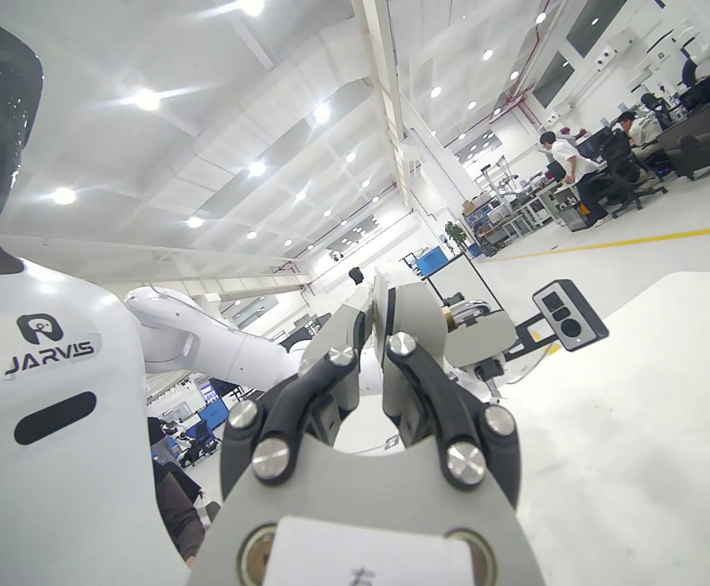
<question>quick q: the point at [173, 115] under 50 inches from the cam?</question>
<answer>No</answer>
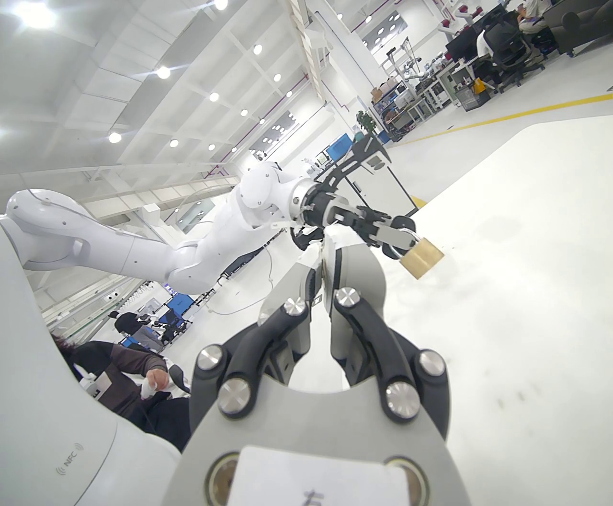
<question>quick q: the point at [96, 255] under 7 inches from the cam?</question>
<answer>No</answer>
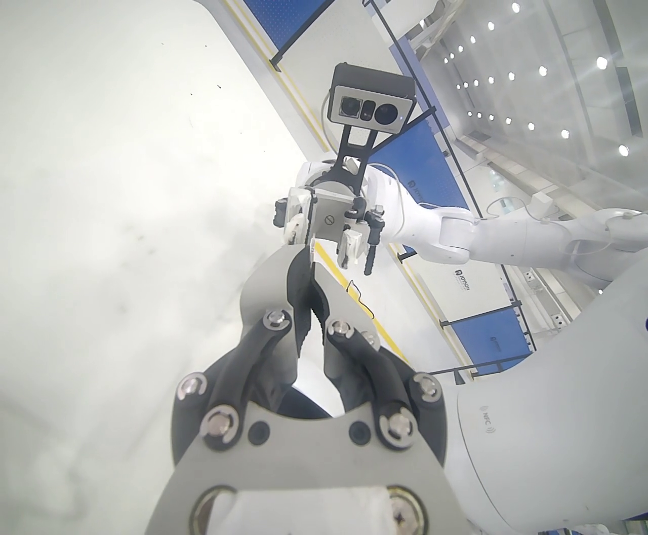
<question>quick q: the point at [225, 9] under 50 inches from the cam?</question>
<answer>No</answer>
